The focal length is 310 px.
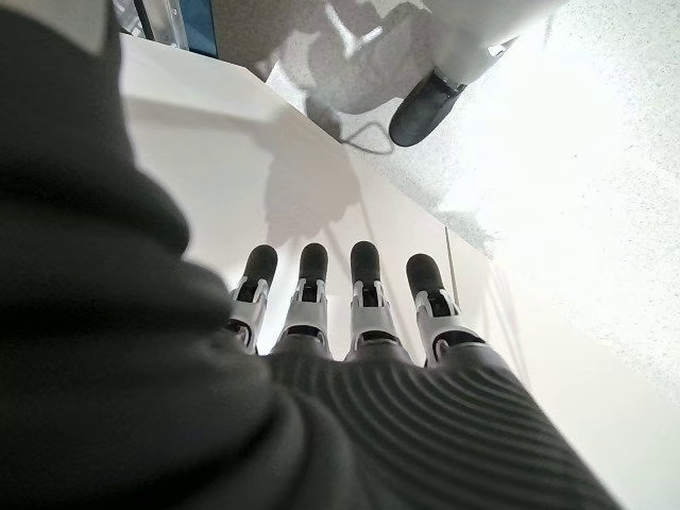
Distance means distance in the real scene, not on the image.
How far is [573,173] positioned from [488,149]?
0.123 metres

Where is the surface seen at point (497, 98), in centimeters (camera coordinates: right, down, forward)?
(27.1, -23.3, 46.5)

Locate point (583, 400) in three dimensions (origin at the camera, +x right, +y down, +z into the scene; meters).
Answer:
(0.256, 0.134, 0.297)

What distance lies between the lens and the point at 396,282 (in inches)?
10.36

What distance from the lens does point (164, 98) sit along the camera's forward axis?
269mm

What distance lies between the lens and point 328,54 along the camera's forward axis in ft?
1.667

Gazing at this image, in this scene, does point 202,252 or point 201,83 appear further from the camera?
point 201,83

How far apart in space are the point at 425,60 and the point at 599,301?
46.9 centimetres

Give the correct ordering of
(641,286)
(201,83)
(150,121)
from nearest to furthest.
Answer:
(150,121), (201,83), (641,286)

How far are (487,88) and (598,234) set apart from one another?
278 mm

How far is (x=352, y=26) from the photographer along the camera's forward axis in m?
0.485

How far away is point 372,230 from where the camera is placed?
309 mm

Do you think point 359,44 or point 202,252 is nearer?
point 202,252

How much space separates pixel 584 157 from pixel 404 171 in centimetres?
25.0

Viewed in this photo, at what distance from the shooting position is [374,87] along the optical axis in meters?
0.505

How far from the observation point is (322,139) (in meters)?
0.443

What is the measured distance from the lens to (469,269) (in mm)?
389

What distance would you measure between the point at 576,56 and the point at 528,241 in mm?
261

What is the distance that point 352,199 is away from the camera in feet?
1.115

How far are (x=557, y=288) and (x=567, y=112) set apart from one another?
270 mm

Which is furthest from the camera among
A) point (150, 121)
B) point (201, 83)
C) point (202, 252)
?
point (201, 83)

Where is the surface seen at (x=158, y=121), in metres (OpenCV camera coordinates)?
(-0.114, -0.102, 0.238)

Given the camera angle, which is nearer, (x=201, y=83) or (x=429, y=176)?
(x=201, y=83)
